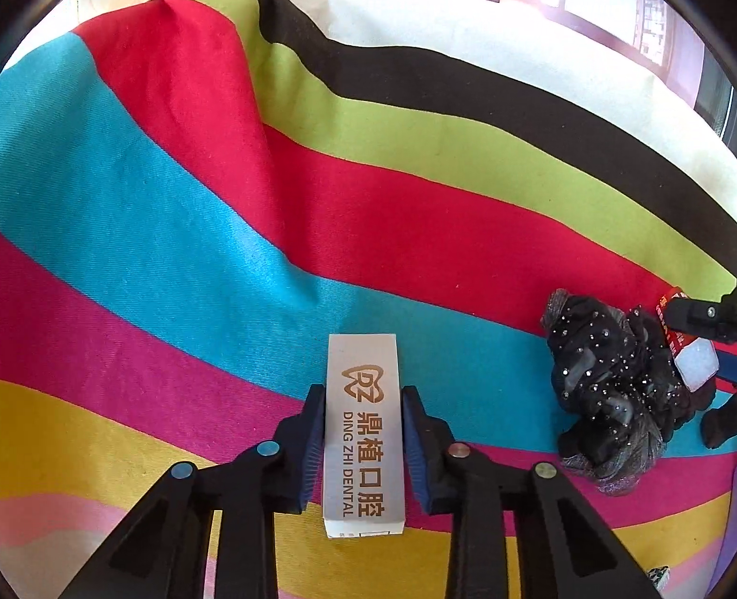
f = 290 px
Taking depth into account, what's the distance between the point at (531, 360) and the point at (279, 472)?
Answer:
Estimated: 124 mm.
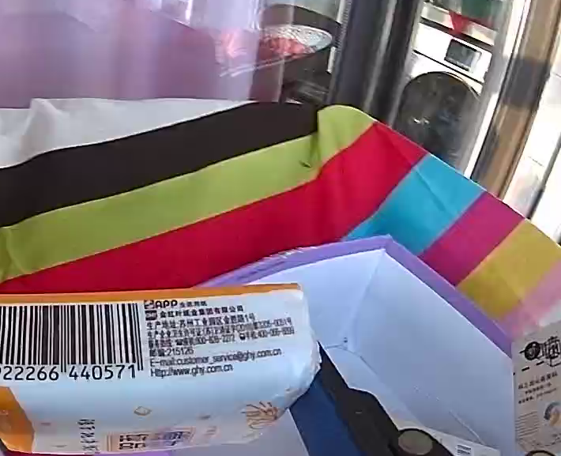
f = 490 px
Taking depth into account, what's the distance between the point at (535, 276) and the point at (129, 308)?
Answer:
Estimated: 320 mm.
